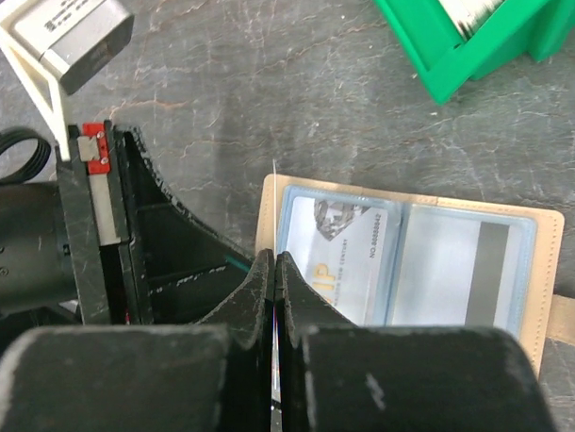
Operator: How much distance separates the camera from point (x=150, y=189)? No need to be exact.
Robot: 17 centimeters
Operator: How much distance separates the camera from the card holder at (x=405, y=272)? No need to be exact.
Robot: 21 centimeters
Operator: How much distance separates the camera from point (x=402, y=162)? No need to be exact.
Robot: 22 centimeters
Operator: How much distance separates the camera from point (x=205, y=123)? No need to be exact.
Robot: 28 centimeters
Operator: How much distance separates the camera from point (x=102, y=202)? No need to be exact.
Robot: 15 centimeters
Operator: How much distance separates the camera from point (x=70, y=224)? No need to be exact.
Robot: 14 centimeters
